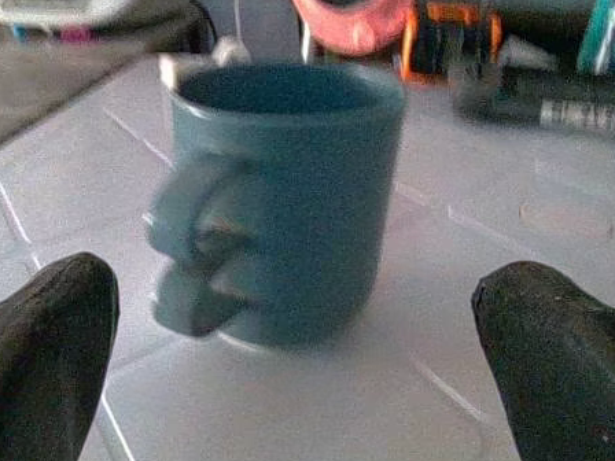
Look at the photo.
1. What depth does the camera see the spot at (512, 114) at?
0.439 metres
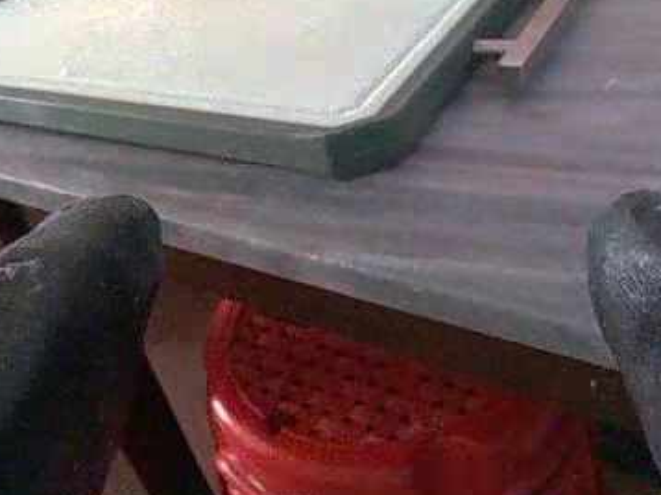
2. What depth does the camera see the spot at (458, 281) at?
0.241 metres
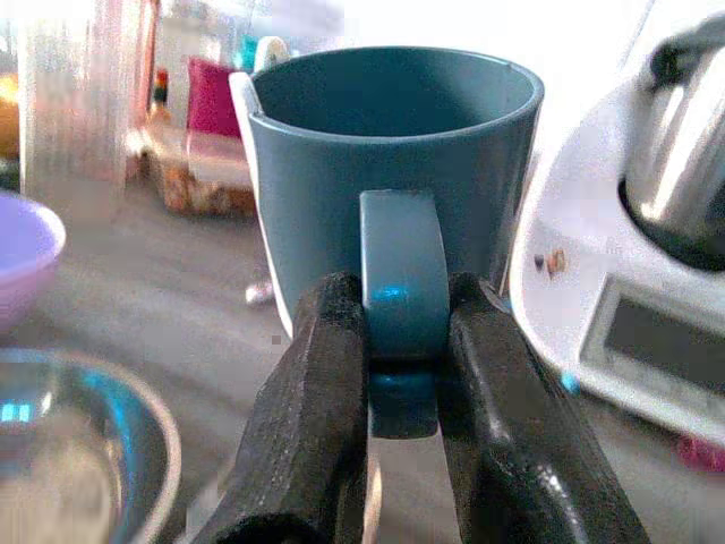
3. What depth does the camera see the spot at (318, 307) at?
0.077 metres
